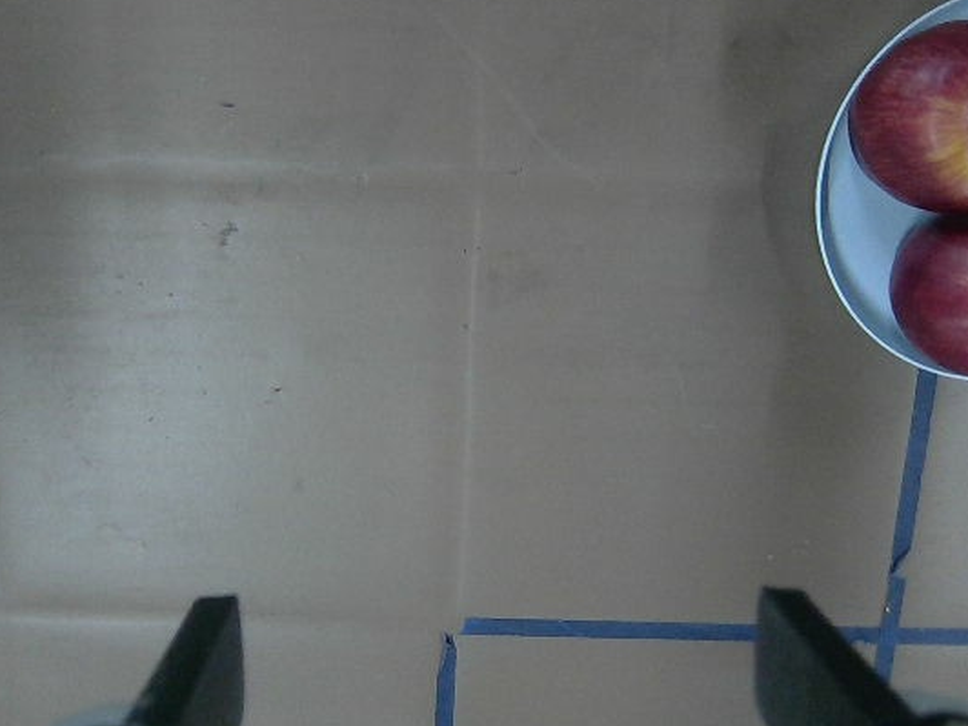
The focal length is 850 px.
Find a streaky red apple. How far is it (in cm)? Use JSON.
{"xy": [930, 106], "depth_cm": 32.8}
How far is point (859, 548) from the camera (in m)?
0.437
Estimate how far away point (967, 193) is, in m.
0.336
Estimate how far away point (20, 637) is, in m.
0.445
